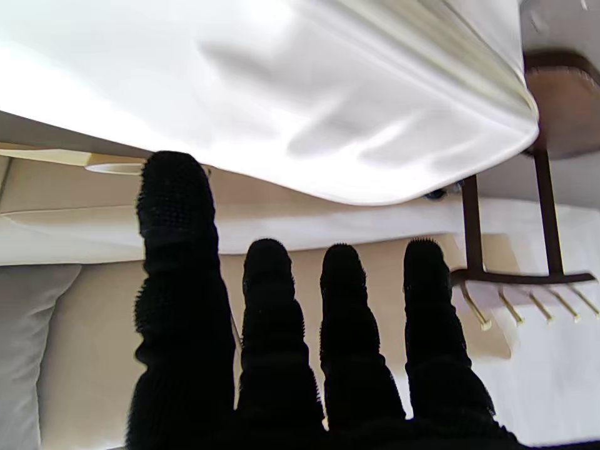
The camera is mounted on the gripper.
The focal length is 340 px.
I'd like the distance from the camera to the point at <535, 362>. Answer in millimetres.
561 mm.
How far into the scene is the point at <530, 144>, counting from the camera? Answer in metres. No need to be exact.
0.36 m.
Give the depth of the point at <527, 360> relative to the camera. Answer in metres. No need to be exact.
0.56 m.
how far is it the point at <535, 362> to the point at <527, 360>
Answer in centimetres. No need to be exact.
2 cm.
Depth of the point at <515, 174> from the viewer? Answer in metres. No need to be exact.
0.47 m.
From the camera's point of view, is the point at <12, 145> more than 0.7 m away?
No.
